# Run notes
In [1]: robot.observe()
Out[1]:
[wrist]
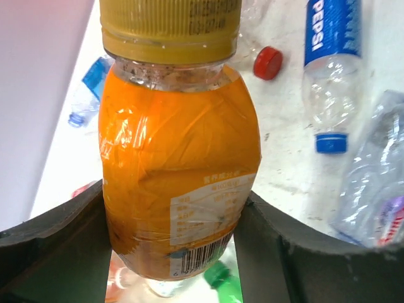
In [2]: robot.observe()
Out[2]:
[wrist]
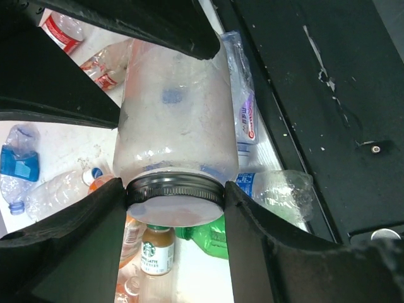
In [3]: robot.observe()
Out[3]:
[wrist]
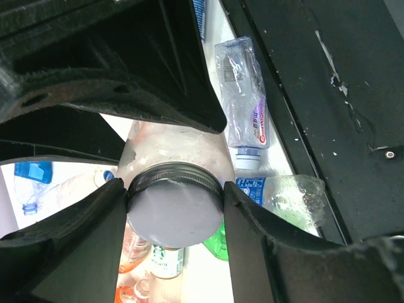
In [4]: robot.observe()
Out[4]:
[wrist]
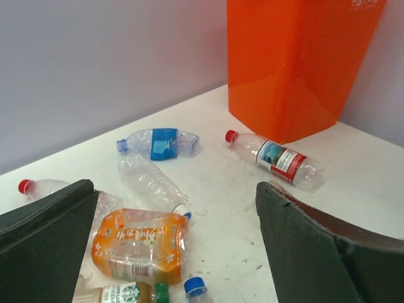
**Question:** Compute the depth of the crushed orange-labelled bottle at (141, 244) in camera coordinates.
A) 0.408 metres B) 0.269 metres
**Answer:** A

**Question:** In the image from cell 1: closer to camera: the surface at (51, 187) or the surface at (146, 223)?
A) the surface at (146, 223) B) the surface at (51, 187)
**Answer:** A

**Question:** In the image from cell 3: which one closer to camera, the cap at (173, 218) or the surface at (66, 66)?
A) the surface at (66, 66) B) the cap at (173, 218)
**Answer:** A

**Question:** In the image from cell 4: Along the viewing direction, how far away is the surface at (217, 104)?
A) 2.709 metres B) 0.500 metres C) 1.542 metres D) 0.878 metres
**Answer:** D

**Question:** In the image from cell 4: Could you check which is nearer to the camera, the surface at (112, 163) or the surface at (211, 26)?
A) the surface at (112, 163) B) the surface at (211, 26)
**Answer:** A

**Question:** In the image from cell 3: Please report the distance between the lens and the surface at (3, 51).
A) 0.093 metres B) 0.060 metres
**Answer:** B

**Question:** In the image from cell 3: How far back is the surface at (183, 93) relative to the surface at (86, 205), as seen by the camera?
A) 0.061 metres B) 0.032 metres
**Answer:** B

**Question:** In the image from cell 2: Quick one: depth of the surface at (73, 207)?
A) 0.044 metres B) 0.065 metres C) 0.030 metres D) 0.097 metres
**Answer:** D

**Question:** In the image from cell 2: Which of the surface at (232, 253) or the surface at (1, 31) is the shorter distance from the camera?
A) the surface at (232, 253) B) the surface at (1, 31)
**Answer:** A

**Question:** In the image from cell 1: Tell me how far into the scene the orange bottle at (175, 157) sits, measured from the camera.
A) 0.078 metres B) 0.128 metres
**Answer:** A

